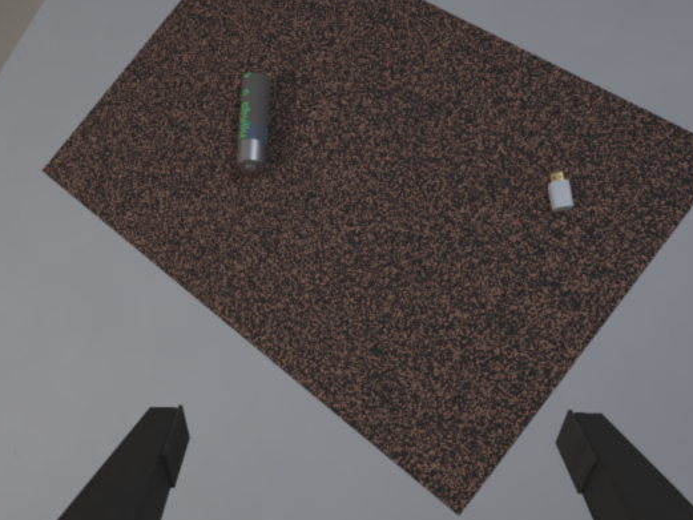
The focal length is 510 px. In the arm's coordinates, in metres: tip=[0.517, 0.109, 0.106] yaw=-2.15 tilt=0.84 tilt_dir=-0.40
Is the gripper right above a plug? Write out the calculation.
Plug: at (560, 193)
Where the gripper would land, going straight down: (409, 423)
Error right in the image ~ 0.097 m
Error up in the image ~ 0.144 m
Image right, in the arm's axes = (cos(yaw), sin(yaw)) = (cos(-2.15), sin(-2.15)) = (-0.547, -0.837)
Image up, in the arm's axes = (-sin(yaw), cos(yaw)) = (0.837, -0.547)
Move = error right * image right + error up * image up = 0.097 * (-0.547, -0.837) + 0.144 * (0.837, -0.547) = (0.067, -0.160) m
Goal = tip + move = (0.517, 0.109) + (0.067, -0.160) = (0.584, -0.051) m
Distance to move = sqrt(0.067**2 + (-0.160)**2) = 0.173 m
Lined up (within 0.02 m)? 0.173 >= 0.02, so no
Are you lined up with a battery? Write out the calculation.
Battery: at (253, 123)
Where the gripper would land, going straight down: (409, 423)
Error right in the image ~ -0.106 m
Error up in the image ~ 0.208 m
Image right, in the arm's axes = (cos(yaw), sin(yaw)) = (cos(-2.15), sin(-2.15)) = (-0.547, -0.837)
Image up, in the arm's axes = (-sin(yaw), cos(yaw)) = (0.837, -0.547)
Move = error right * image right + error up * image up = -0.106 * (-0.547, -0.837) + 0.208 * (0.837, -0.547) = (0.232, -0.025) m
Goal = tip + move = (0.517, 0.109) + (0.232, -0.025) = (0.749, 0.084) m
Distance to move = sqrt(0.232**2 + (-0.025)**2) = 0.233 m
Lined up (within 0.02 m)? 0.233 >= 0.02, so no
